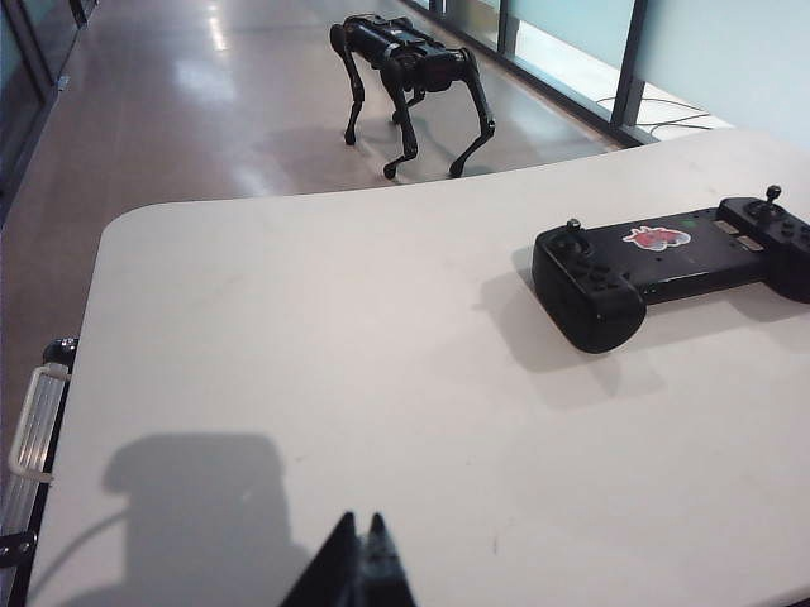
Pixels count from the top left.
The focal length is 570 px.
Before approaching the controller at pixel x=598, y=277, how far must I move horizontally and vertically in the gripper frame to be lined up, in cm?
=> 12.9 cm right, then 9.1 cm down
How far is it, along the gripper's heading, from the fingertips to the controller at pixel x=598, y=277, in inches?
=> 11.1 in
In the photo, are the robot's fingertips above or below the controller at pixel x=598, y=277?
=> below
